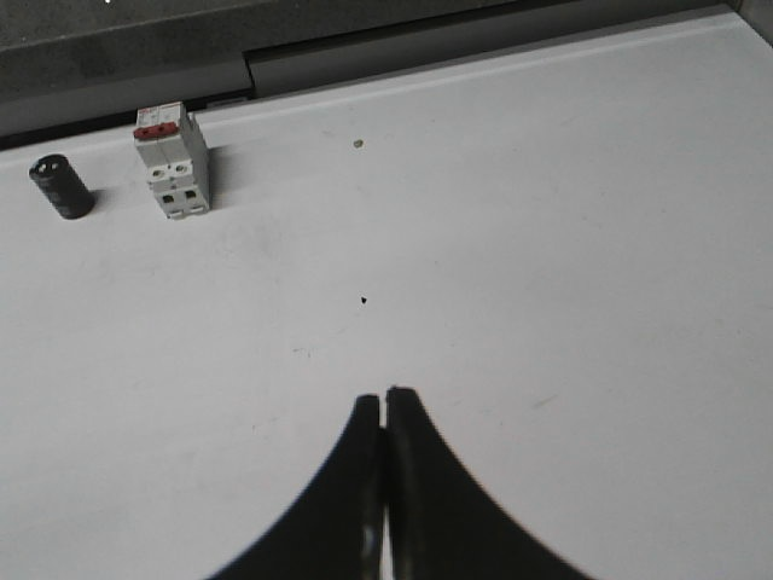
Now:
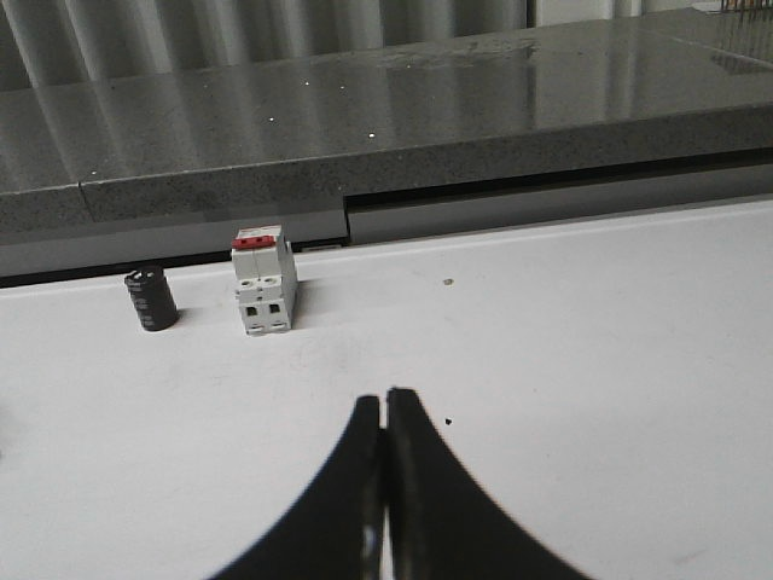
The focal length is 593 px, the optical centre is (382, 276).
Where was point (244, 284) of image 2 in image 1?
[155, 174]
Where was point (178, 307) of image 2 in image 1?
[91, 190]
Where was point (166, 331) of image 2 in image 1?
[86, 219]
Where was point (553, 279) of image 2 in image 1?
[456, 136]
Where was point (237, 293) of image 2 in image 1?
[149, 183]
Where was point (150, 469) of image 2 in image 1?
[109, 366]
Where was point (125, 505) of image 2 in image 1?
[95, 402]
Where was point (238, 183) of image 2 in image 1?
[123, 46]
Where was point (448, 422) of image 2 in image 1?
[364, 300]
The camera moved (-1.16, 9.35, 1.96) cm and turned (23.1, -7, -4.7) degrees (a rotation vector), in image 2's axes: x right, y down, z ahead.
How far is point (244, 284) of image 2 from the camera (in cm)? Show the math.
Same point in image 1: (155, 174)
Lens distortion: small
With the camera's turn undone = (155, 174) rotated by (-23.1, 7, 4.7) degrees = (233, 401)
Parallax in y = 401 - 284 = 117 px
Pixels from centre = 401 - 276 = 125 px
Depth = (focal length * move down - pixels from centre * move ahead) / parallax = (593 * 9.35 - 125 * 1.96) / 117 = (5544.55 - 245) / 117 = 5299.55 / 117 = 45.3 cm
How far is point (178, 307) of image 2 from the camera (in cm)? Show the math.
Same point in image 1: (91, 190)
Lens distortion: small
With the camera's turn undone = (91, 190) rotated by (-23.1, 7, 4.7) degrees = (171, 411)
Parallax in y = 411 - 307 = 104 px
Pixels from centre = 411 - 276 = 135 px
Depth = (focal length * move down - pixels from centre * move ahead) / parallax = (593 * 9.35 - 135 * 1.96) / 104 = (5544.55 - 264.6) / 104 = 5279.95 / 104 = 50.8 cm
